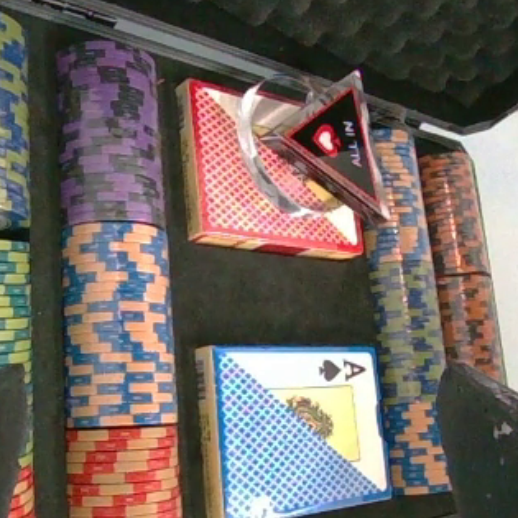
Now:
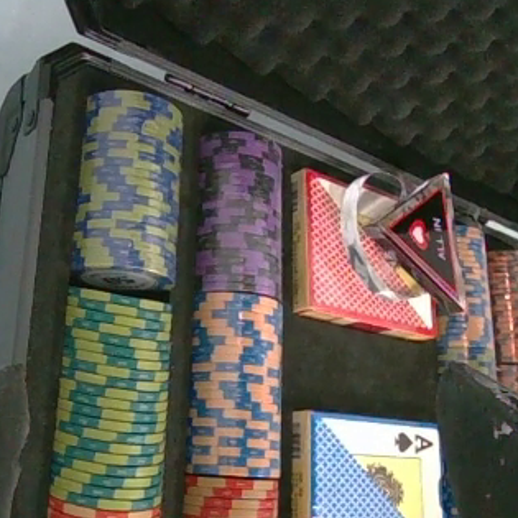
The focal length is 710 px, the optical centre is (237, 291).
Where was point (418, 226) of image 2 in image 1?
[325, 131]
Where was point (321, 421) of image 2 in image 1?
[226, 356]
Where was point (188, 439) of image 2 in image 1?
[65, 391]
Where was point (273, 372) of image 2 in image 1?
[157, 307]
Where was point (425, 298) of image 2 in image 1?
[344, 211]
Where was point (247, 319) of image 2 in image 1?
[120, 251]
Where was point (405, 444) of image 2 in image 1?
[332, 372]
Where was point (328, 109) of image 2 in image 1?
[212, 10]
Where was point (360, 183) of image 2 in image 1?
[255, 90]
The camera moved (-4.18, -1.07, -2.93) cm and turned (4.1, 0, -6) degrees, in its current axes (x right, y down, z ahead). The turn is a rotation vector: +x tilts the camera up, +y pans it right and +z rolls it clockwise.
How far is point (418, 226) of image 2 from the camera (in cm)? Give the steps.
In image 1: (325, 131)
Lens distortion: small
Without the rotation = (325, 131) rotated by (-4.1, 0, 6) degrees = (337, 193)
Shift in x = 337 - 418 = -81 px
Pixels from centre = 337 - 237 = 100 px
Depth = (focal length · move right - pixels from centre · move ahead) / shift = (710 · (-4.18) - 100 · (-2.93)) / (-81) = (-2967.8 - (-293)) / (-81) = -2674.8 / (-81) = 33.0 cm
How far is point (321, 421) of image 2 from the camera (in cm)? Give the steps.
In image 1: (226, 356)
Lens distortion: small
Without the rotation = (226, 356) rotated by (-4.1, 0, 6) degrees = (216, 406)
Shift in x = 216 - 321 = -105 px
Pixels from centre = 216 - 237 = -21 px
Depth = (focal length · move right - pixels from centre · move ahead) / shift = (710 · (-4.18) - (-21) · (-2.93)) / (-105) = (-2967.8 - 61.53) / (-105) = -3029.33 / (-105) = 28.9 cm
